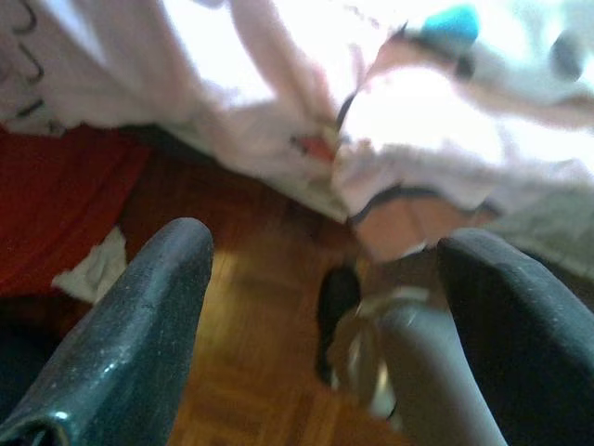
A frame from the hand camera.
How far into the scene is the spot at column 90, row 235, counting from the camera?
60.6 cm
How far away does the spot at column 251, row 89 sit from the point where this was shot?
24.6 cm
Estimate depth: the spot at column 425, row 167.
21.7 cm
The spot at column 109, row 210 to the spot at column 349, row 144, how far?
53.0 cm
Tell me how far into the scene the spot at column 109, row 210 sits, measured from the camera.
62.6 cm
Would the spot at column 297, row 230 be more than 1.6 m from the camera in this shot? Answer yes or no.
no
